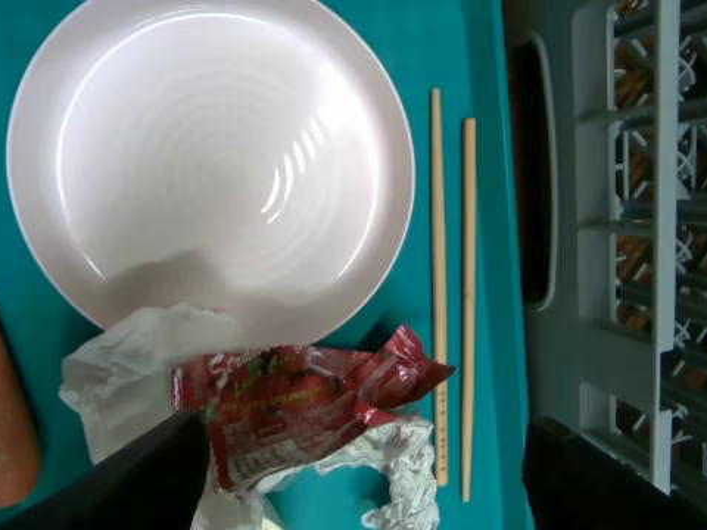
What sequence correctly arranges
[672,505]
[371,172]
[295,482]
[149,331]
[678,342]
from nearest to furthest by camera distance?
[672,505]
[149,331]
[371,172]
[295,482]
[678,342]

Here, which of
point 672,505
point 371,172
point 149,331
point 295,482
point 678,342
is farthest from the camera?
point 678,342

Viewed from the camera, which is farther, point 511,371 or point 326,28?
point 511,371

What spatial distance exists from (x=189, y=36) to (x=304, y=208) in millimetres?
98

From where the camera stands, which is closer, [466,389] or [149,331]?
[149,331]

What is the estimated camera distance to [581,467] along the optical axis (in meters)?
0.071

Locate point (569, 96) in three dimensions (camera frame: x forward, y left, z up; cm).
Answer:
(23.1, -10.6, 8.3)

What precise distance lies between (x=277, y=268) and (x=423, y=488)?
161mm

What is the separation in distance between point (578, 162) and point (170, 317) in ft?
0.696

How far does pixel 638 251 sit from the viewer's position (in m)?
0.272

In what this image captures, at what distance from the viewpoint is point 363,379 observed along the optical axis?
0.245 m

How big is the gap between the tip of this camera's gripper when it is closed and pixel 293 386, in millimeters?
150

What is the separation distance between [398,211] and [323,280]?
0.182ft

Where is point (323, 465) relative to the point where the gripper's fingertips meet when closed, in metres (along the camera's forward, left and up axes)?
(0.158, 0.018, -0.073)

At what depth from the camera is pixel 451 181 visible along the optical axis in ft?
0.901

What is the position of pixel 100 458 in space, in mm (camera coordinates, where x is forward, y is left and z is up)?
(211, 111, -85)

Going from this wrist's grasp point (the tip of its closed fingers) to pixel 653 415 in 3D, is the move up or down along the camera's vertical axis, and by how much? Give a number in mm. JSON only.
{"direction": "down", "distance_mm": 35}

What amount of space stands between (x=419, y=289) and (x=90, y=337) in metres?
0.176

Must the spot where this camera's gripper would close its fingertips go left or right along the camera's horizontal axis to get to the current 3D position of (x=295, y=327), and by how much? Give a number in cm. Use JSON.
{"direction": "left", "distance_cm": 3.3}

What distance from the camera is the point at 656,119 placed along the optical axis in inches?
7.44

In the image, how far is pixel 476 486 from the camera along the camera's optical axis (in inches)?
12.27

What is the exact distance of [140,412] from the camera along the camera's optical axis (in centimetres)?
21.8

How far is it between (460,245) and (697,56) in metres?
0.191

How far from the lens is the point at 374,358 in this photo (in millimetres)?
249

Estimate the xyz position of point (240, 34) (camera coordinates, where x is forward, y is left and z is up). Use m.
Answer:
(0.233, 0.054, 0.112)

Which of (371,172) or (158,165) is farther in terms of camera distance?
(371,172)

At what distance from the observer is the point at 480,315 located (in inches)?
11.56
